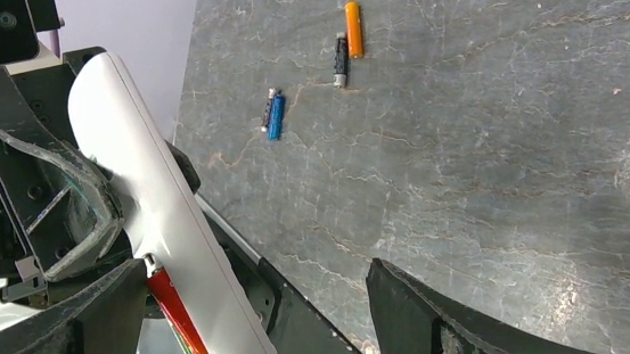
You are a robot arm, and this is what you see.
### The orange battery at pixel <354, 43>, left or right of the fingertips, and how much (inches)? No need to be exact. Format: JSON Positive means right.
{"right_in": 3}

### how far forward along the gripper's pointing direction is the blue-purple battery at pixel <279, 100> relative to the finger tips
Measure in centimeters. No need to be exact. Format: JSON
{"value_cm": 27}

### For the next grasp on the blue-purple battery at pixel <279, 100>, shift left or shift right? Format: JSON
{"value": "right"}

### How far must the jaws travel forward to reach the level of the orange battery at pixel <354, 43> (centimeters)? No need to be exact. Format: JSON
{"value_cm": 23}

